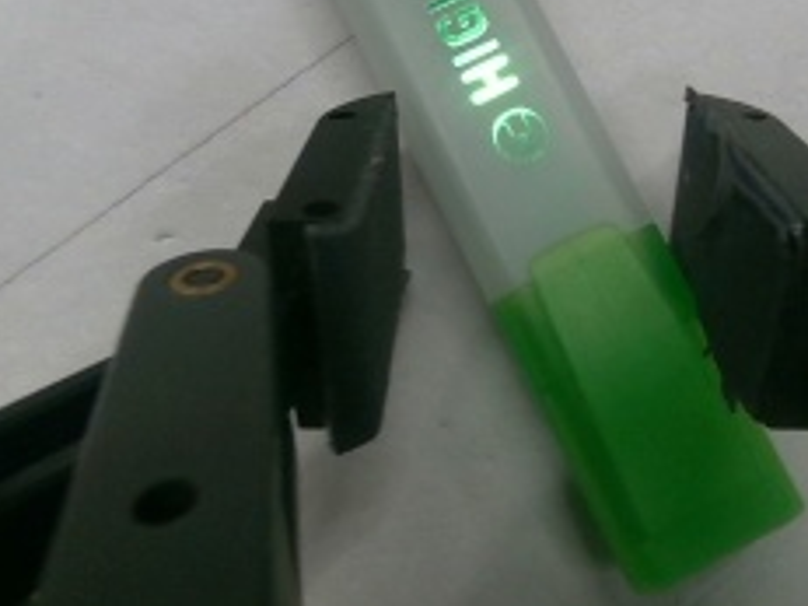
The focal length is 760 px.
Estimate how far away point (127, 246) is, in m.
0.107
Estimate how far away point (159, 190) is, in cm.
10.9
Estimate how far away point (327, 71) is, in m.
0.111
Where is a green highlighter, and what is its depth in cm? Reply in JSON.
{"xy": [676, 467], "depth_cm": 8.7}
